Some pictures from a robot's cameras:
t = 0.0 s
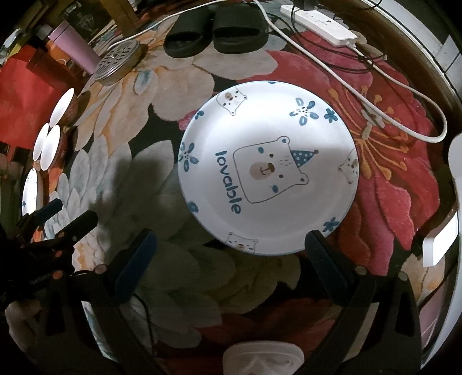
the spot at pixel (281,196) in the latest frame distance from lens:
18cm.
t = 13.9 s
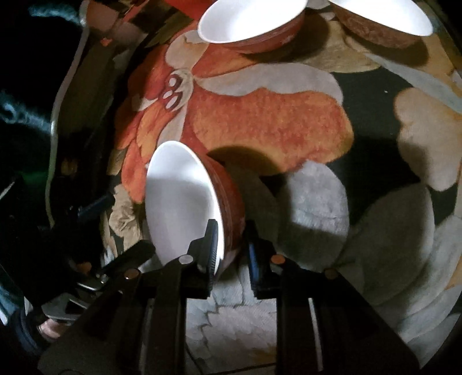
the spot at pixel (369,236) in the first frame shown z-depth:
17cm.
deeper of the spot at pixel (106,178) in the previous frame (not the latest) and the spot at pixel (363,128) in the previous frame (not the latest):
The spot at pixel (106,178) in the previous frame (not the latest).
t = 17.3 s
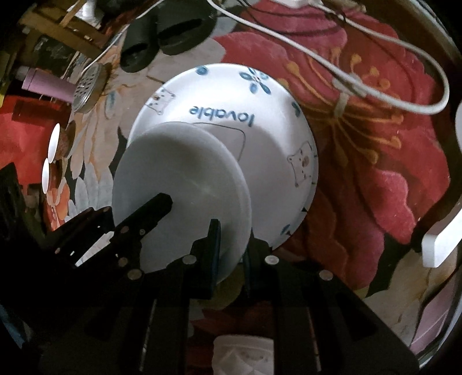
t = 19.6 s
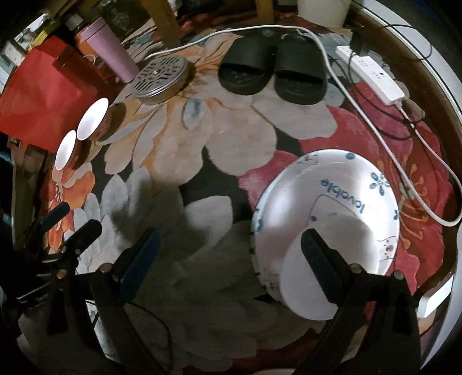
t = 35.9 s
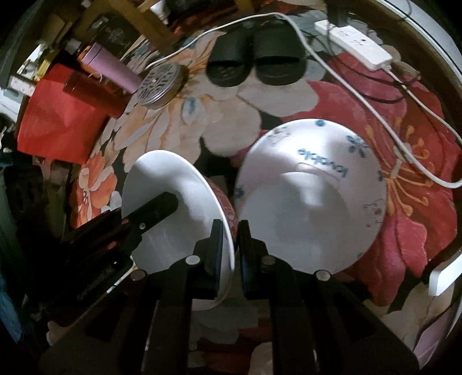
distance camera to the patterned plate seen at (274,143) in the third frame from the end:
16cm.
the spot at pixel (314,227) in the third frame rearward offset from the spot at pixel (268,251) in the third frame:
8cm.
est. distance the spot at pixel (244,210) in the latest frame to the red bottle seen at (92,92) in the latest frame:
51cm.
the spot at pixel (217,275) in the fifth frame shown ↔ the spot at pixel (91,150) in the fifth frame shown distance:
66cm.
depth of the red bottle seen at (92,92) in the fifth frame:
34cm.
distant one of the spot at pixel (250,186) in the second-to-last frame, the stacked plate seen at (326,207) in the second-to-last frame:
The spot at pixel (250,186) in the second-to-last frame.
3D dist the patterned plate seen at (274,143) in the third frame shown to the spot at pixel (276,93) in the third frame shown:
5cm.
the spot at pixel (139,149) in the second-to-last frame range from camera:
30cm.
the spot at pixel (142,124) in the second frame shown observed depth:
24cm.
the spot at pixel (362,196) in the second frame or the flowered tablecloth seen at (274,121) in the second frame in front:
The spot at pixel (362,196) in the second frame.
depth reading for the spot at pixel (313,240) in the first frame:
10cm.
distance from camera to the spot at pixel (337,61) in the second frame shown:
11cm.
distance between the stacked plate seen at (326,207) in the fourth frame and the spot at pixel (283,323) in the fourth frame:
17cm.
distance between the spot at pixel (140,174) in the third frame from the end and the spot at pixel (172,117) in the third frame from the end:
9cm.
